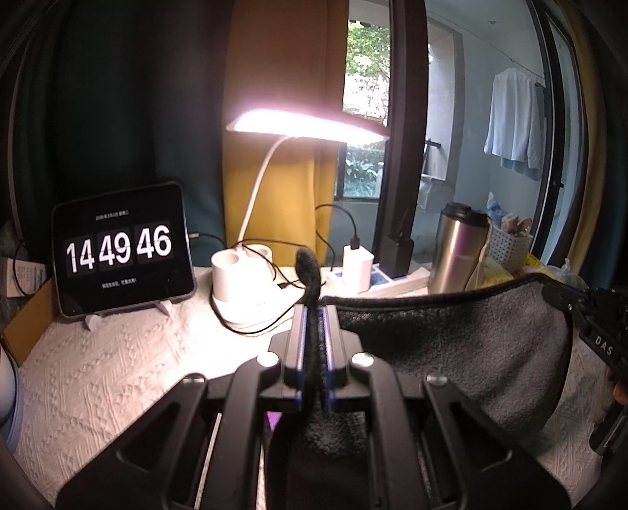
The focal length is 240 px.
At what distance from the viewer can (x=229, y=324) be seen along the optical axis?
11.66 inches

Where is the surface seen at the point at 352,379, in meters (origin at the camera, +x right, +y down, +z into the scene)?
(0.014, 0.043, 0.074)

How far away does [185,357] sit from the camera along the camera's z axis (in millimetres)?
235

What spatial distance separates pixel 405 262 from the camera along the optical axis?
37.8 centimetres

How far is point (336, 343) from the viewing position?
0.284ft

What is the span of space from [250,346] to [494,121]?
2062 mm

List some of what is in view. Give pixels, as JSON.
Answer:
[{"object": "table", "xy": [98, 373]}]

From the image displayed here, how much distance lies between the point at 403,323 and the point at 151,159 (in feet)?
1.30

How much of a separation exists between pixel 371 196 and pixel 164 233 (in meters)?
1.97

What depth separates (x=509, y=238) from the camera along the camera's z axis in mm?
370

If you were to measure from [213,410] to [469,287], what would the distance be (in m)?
0.40

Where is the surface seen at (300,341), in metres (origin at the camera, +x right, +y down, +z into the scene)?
(-0.004, 0.034, 0.088)

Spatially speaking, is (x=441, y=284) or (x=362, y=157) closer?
(x=441, y=284)

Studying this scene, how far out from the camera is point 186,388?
6.2cm

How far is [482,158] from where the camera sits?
5.886 ft

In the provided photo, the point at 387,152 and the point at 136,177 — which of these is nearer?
the point at 136,177

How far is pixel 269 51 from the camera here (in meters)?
0.23

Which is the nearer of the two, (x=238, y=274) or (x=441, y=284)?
(x=238, y=274)
